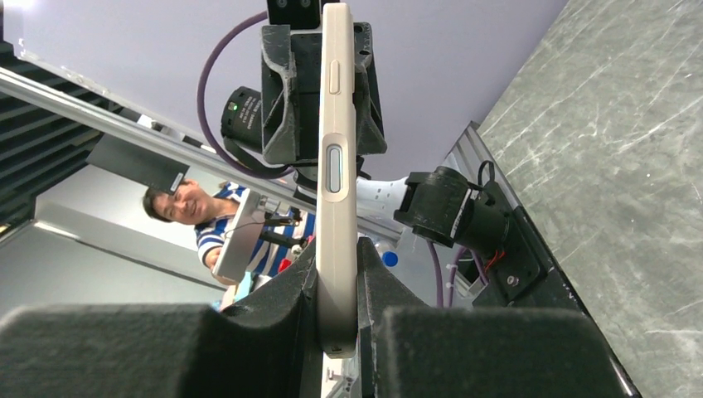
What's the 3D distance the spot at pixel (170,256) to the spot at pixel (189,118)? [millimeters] 2926 millimeters
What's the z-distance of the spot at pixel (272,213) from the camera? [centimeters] 102.0 centimeters
